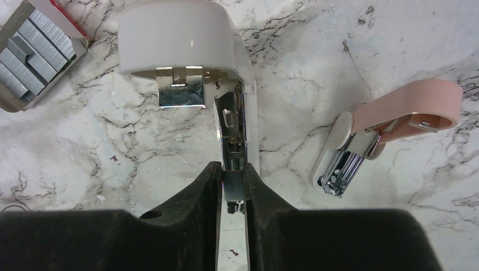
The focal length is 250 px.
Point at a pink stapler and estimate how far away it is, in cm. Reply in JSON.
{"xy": [416, 110], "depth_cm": 10.0}
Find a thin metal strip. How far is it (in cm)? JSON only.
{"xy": [30, 33], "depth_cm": 16.4}
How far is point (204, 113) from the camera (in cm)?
18.0
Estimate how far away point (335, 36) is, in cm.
15.2
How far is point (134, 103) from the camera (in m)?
0.183
